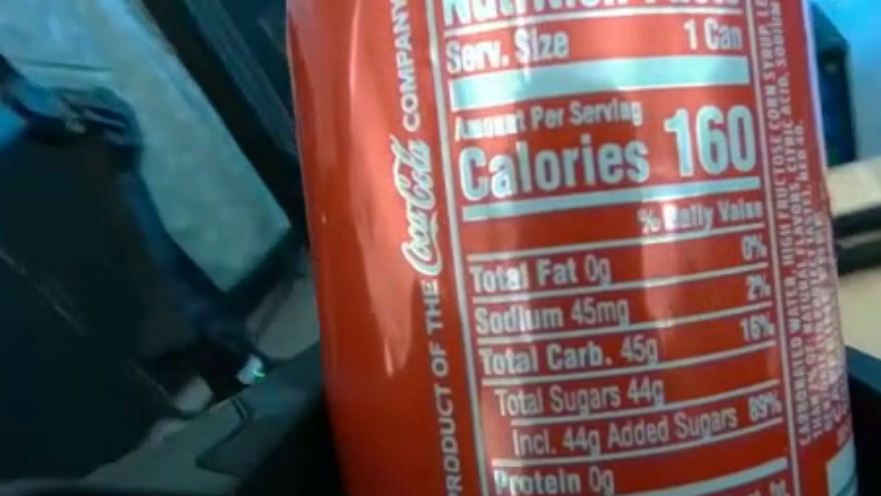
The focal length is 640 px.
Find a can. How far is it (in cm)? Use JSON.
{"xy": [554, 87], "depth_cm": 6.3}
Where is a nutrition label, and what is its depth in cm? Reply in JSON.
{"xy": [632, 232], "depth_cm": 6.3}
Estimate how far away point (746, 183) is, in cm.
6.7
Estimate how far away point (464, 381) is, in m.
0.064
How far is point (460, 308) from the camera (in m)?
0.064
